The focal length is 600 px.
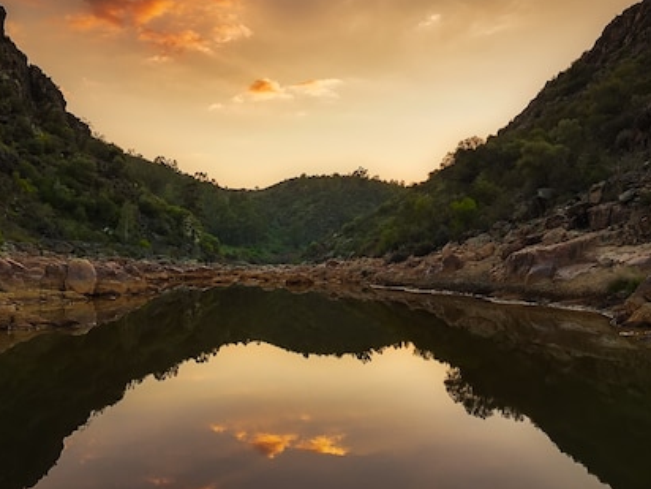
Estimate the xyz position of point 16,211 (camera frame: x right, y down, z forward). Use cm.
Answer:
(-2939, -317, 5584)

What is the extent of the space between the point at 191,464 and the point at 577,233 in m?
29.2

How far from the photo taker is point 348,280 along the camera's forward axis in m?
55.3

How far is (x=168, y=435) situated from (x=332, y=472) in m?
3.29

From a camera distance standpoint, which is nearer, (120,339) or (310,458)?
(310,458)

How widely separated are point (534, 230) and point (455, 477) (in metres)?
32.5

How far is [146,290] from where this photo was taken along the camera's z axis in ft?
132

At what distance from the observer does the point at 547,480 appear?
790cm

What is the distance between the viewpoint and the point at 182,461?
8.67 metres

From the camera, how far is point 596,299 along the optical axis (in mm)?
25199

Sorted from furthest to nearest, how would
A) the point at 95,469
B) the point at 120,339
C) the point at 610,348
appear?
1. the point at 120,339
2. the point at 610,348
3. the point at 95,469

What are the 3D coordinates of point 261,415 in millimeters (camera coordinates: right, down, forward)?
(-1221, 3231, 11464)

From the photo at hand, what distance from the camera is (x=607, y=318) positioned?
72.3 ft

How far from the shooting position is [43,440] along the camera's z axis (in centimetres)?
959

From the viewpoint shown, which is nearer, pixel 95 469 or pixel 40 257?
pixel 95 469

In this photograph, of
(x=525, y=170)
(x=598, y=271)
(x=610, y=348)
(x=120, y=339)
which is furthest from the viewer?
(x=525, y=170)

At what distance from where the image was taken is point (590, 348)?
16790 millimetres

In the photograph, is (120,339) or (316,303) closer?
(120,339)

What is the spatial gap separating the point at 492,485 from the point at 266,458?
10.3 ft

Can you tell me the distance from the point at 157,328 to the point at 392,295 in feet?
64.3

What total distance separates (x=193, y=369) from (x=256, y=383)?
8.64 ft

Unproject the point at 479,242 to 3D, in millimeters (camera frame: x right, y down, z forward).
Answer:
(11299, -150, 44328)

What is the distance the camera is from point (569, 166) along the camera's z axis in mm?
48140
